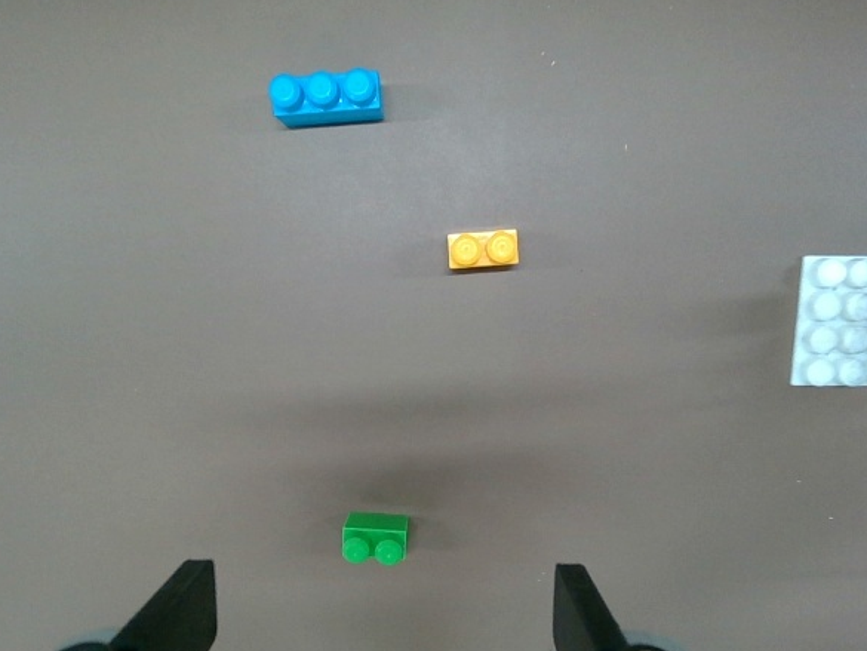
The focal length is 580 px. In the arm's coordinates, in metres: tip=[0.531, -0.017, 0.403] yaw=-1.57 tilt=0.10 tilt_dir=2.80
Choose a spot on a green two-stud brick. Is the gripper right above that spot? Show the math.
Green two-stud brick: pixel (375, 537)
Going straight down, the gripper lands at: (428, 344)
Error right in the image ~ -0.053 m
Error up in the image ~ -0.188 m
Image right, in the arm's axes = (cos(yaw), sin(yaw)) = (cos(-1.57), sin(-1.57)) = (0.001, -1.000)
Image up, in the arm's axes = (-sin(yaw), cos(yaw)) = (1.000, 0.001)
Move = error right * image right + error up * image up = -0.053 * (0.001, -1.000) + (-0.188) * (1.000, 0.001) = (-0.188, 0.053) m
Target = tip + move = (0.531, -0.017) + (-0.188, 0.053) = (0.343, 0.036) m
Length of the move = sqrt((-0.188)**2 + 0.053**2) = 0.195 m
Lined up (within 0.02 m)? 0.195 >= 0.02, so no
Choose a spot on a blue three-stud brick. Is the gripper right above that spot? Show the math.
Blue three-stud brick: pixel (328, 97)
Going straight down, the gripper lands at: (428, 344)
Error right in the image ~ -0.081 m
Error up in the image ~ 0.223 m
Image right, in the arm's axes = (cos(yaw), sin(yaw)) = (cos(-1.57), sin(-1.57)) = (0.001, -1.000)
Image up, in the arm's axes = (-sin(yaw), cos(yaw)) = (1.000, 0.001)
Move = error right * image right + error up * image up = -0.081 * (0.001, -1.000) + 0.223 * (1.000, 0.001) = (0.223, 0.081) m
Target = tip + move = (0.531, -0.017) + (0.223, 0.081) = (0.754, 0.064) m
Length of the move = sqrt(0.223**2 + 0.081**2) = 0.237 m
Lined up (within 0.02 m)? 0.237 >= 0.02, so no
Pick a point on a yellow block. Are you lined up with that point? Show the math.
Yellow block: pixel (483, 251)
Going straight down, the gripper lands at: (428, 344)
Error right in the image ~ 0.053 m
Error up in the image ~ 0.090 m
Image right, in the arm's axes = (cos(yaw), sin(yaw)) = (cos(-1.57), sin(-1.57)) = (0.001, -1.000)
Image up, in the arm's axes = (-sin(yaw), cos(yaw)) = (1.000, 0.001)
Move = error right * image right + error up * image up = 0.053 * (0.001, -1.000) + 0.090 * (1.000, 0.001) = (0.090, -0.053) m
Target = tip + move = (0.531, -0.017) + (0.090, -0.053) = (0.621, -0.070) m
Length of the move = sqrt(0.090**2 + (-0.053)**2) = 0.104 m
Lined up (within 0.02 m)? 0.104 >= 0.02, so no
